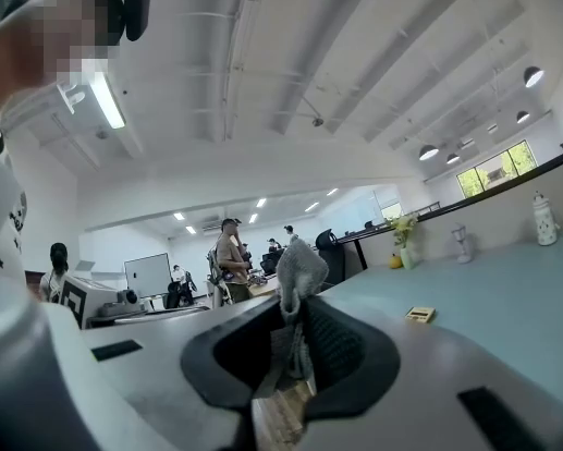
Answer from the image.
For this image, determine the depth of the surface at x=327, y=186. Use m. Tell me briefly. Somewhere near 3.42 m.
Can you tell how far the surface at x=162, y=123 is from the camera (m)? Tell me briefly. 2.09 m, roughly.
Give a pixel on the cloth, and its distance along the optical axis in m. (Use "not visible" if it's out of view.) x=297, y=264, 0.10 m
